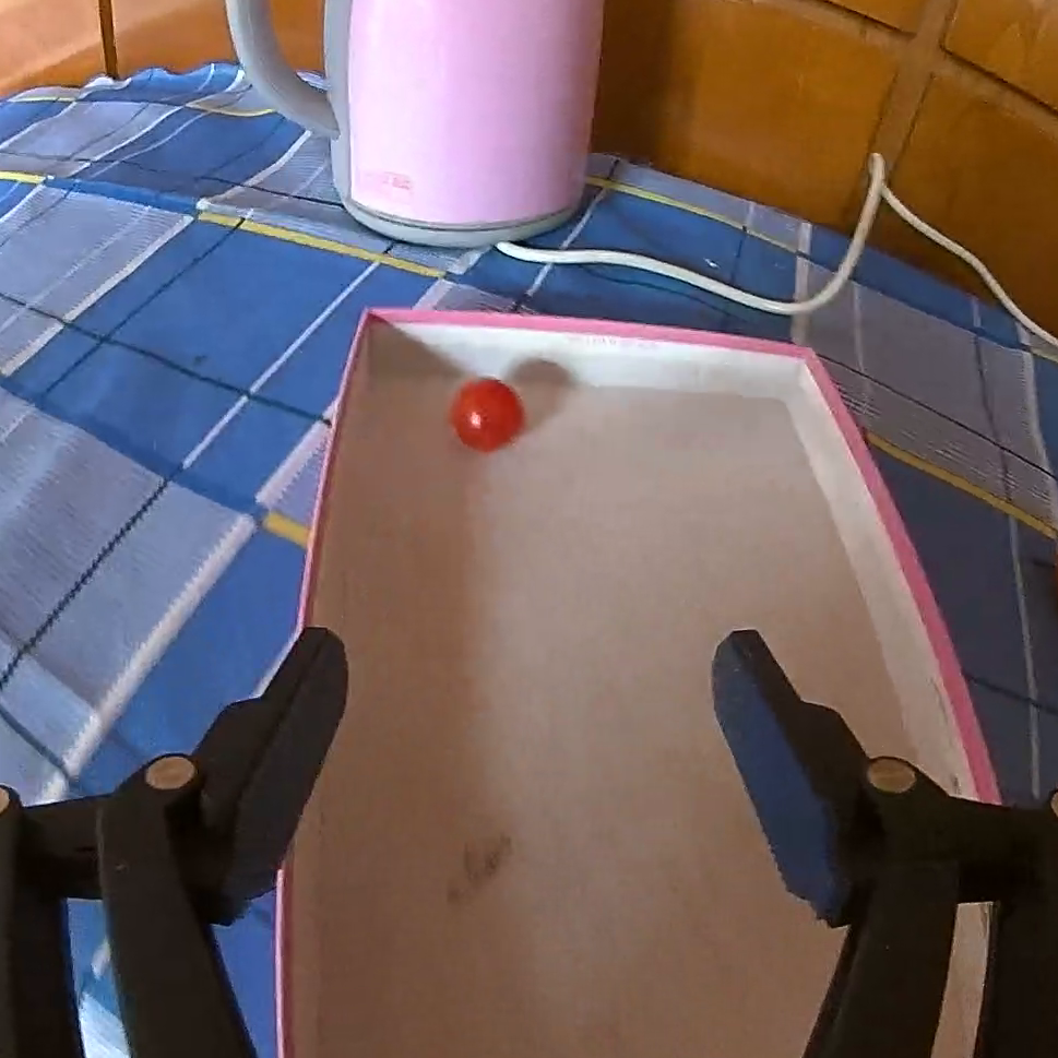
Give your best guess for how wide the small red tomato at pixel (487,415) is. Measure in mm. 26 mm wide.
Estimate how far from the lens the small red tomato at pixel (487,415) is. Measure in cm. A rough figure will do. Approximately 23 cm.
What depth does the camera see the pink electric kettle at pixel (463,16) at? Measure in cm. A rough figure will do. The camera is 25 cm from the pink electric kettle at pixel (463,16).
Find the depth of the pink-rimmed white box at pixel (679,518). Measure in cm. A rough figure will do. 23 cm, roughly.
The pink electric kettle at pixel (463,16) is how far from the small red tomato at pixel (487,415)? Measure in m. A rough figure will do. I'd say 0.19 m.
